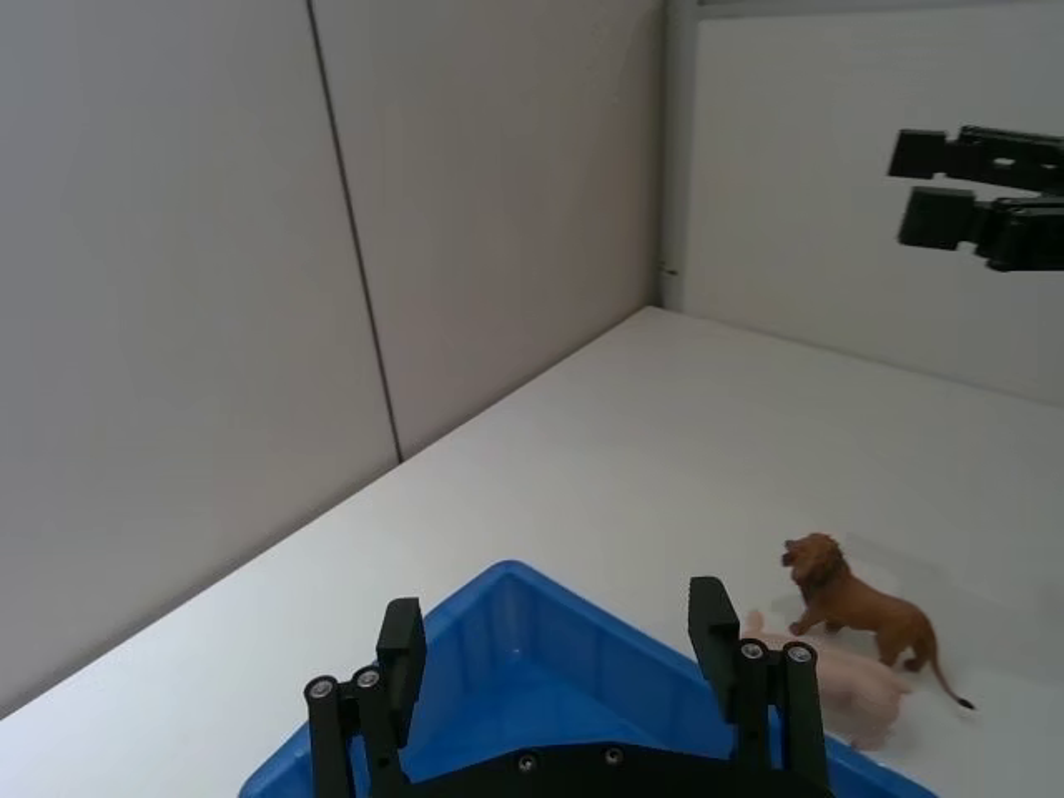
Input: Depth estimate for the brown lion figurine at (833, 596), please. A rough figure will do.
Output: 363 millimeters
